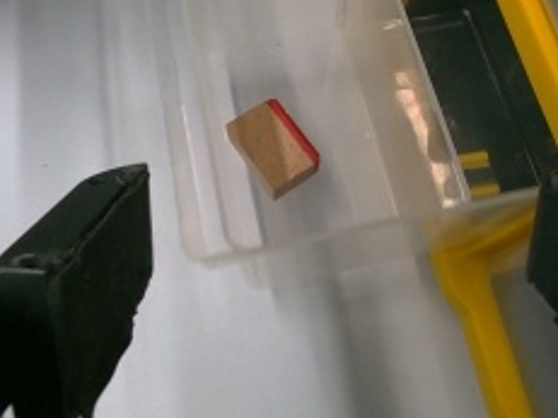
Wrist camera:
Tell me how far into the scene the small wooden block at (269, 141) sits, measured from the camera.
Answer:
The small wooden block at (269, 141) sits about 8.6 inches away.
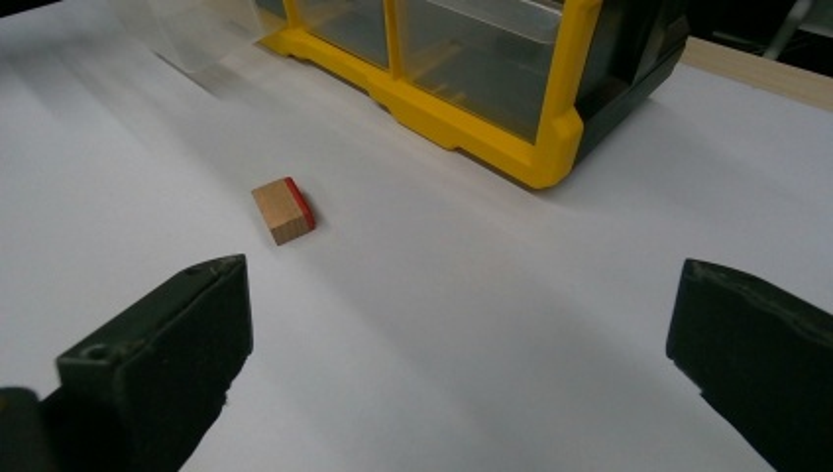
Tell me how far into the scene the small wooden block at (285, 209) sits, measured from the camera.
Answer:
The small wooden block at (285, 209) sits about 9.3 inches away.
